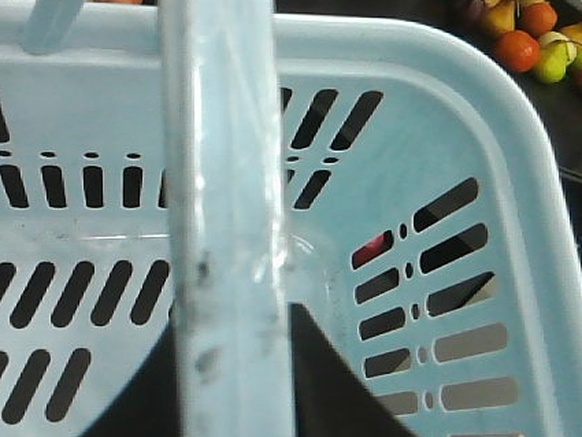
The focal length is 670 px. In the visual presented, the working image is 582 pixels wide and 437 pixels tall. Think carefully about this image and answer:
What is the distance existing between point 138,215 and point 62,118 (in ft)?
0.278

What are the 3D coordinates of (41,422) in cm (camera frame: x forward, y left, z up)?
(29.0, 10.7, -8.8)

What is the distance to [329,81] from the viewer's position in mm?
228

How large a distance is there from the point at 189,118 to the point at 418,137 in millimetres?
177

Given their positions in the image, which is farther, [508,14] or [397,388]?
[508,14]

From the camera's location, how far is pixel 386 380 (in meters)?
0.295

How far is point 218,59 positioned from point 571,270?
155 mm

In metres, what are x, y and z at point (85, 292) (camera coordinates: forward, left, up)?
(0.318, 0.098, -0.035)

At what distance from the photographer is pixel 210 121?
0.274 feet

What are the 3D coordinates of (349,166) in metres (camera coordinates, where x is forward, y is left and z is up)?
(0.285, -0.024, 0.022)

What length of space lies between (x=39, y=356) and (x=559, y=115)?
1.194m

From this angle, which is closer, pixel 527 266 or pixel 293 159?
pixel 527 266

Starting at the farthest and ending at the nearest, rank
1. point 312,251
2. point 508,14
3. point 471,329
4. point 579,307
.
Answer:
point 508,14, point 312,251, point 471,329, point 579,307

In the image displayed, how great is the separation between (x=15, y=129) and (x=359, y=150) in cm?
13.2

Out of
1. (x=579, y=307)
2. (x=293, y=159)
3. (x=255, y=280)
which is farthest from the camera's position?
(x=293, y=159)

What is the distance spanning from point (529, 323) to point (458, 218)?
2.04 inches

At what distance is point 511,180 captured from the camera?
8.72 inches

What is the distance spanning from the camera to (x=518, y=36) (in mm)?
1308

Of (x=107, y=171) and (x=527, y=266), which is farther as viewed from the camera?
(x=107, y=171)

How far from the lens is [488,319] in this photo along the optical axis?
0.751 ft

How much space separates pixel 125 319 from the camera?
1.037ft

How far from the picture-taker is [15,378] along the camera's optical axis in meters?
0.294

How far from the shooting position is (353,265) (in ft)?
1.085
